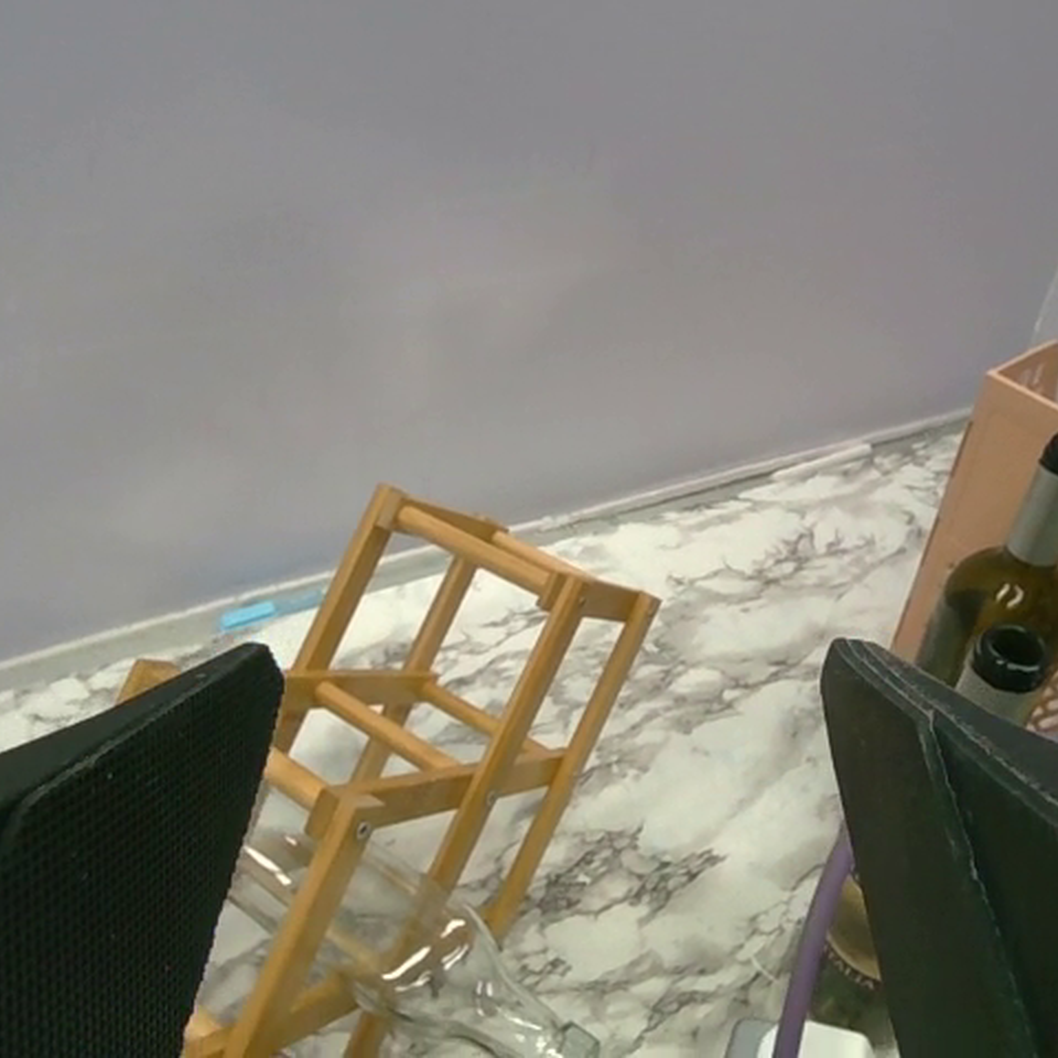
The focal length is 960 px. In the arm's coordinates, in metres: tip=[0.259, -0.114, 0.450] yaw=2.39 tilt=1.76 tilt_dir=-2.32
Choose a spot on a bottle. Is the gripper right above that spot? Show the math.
Bottle: pixel (1003, 673)
Where the gripper would land: below the picture
Offset right in the picture ≈ 0.172 m
Offset up in the picture ≈ 0.141 m
Picture right, in the arm's axes = (cos(yaw), sin(yaw)) = (cos(2.39), sin(2.39)) = (-0.731, 0.683)
Picture up, in the arm's axes = (-sin(yaw), cos(yaw)) = (-0.683, -0.731)
Move = offset right × picture right + offset up × picture up = 0.172 × (-0.731, 0.683) + 0.141 × (-0.683, -0.731) = (-0.222, 0.014) m
Target = tip + move = (0.259, -0.114) + (-0.222, 0.014) = (0.037, -0.100) m
Distance to move = √((-0.222)² + 0.014²) = 0.222 m
Lined up (within 0.02 m)? 0.222 ≥ 0.02, so no
